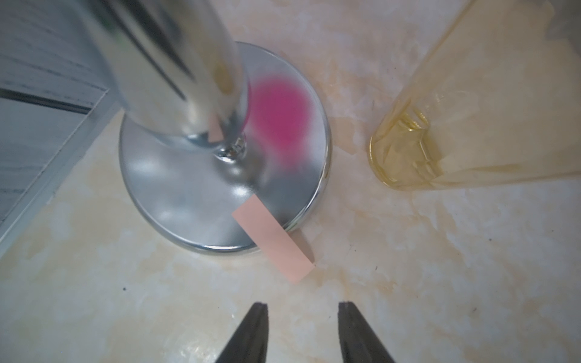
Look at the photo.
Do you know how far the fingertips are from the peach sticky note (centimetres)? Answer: About 5.0 cm.
